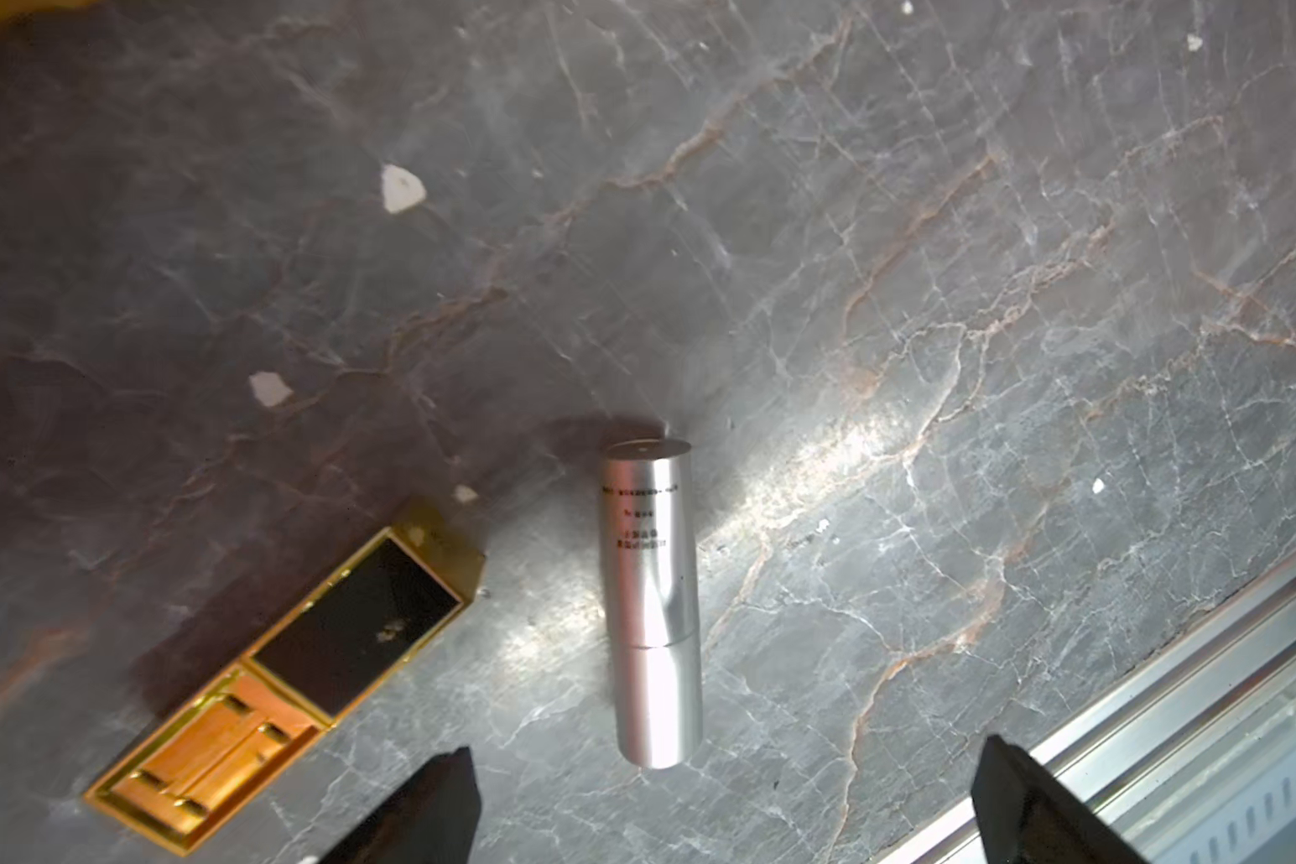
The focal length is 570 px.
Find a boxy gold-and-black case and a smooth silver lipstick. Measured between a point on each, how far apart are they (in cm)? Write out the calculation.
Boxy gold-and-black case: pixel (294, 673), depth: about 11.4 cm
Smooth silver lipstick: pixel (650, 601), depth: about 13.7 cm
Offset in the image plane: about 6.9 cm
Depth offset = 13.7 - 11.4 = 2.3 cm
Straight-line distance = sqrt(offset in the image plane^2 + depth offset^2) = sqrt(6.9^2 + 2.3^2) = 7.3 cm
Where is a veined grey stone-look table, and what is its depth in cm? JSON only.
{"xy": [973, 308], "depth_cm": 16.4}
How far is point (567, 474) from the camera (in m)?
0.142
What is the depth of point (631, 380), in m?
0.142
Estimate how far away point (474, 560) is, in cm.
13.4
